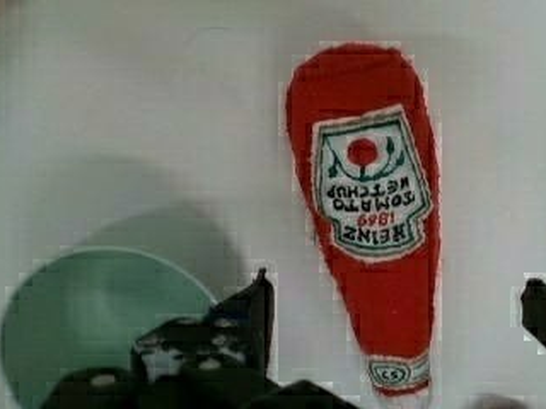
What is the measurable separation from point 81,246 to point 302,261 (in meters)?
0.131

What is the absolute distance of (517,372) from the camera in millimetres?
293

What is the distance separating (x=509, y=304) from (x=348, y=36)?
7.23 inches

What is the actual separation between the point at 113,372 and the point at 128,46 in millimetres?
271

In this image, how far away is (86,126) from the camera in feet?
1.065

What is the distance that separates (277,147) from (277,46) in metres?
0.061

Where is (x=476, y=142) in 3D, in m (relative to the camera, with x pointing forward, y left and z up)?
(0.309, -0.121, 0.037)

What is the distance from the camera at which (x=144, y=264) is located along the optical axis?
0.312 m

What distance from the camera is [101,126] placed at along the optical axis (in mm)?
325

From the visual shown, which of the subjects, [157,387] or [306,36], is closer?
[157,387]

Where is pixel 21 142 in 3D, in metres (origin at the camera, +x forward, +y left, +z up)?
(0.323, 0.151, 0.037)

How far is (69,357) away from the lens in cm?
30.4

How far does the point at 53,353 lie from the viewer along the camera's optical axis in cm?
29.6

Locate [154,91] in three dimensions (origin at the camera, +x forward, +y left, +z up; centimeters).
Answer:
(32.6, 7.3, 7.0)

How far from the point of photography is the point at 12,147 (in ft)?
1.057

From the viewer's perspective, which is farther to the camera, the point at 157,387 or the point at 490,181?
the point at 490,181

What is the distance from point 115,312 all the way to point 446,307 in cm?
19.3

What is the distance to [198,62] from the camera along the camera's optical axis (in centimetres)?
32.5

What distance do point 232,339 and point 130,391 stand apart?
0.085 feet

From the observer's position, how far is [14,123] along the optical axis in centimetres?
32.5
